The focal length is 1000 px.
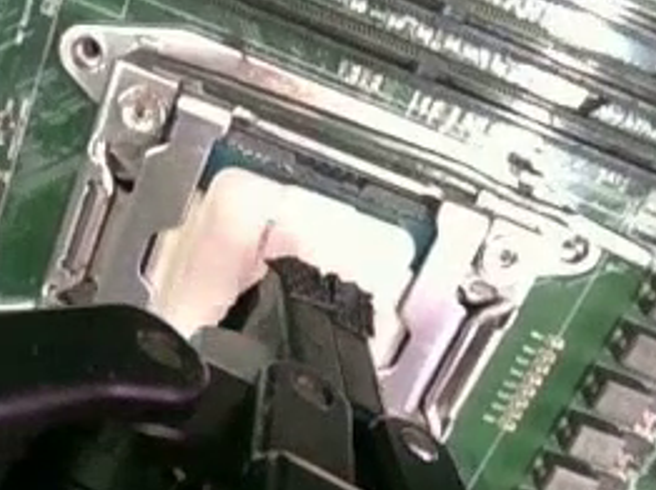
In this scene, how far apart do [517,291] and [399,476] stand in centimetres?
7.7

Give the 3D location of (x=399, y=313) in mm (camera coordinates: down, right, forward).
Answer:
(13, 13, 186)

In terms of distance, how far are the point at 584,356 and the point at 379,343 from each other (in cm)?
4.0

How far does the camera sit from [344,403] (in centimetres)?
12.5

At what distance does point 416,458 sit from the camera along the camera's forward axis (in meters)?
0.124

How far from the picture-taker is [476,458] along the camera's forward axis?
0.203 m

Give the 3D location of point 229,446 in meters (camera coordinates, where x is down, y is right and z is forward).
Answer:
(0.023, -0.011, 0.111)

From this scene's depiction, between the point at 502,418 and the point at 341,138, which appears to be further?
the point at 502,418

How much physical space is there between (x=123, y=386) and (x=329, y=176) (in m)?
0.086

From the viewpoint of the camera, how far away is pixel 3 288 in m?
0.189

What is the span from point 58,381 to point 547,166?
0.369 feet

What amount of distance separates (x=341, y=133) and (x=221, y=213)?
0.082 ft

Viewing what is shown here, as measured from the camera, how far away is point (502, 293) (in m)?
0.186

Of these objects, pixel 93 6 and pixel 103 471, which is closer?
pixel 103 471

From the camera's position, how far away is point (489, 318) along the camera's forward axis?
7.38 inches

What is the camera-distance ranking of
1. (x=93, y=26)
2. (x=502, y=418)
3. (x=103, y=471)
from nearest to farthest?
(x=103, y=471)
(x=93, y=26)
(x=502, y=418)

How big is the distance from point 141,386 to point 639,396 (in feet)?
0.396

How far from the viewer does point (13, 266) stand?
0.614ft

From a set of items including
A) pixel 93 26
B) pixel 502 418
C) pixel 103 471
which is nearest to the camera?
pixel 103 471

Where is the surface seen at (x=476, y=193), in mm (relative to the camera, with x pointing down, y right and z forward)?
(-9, 26, 182)

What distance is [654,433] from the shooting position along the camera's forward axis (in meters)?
0.202

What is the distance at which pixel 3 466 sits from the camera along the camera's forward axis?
90mm
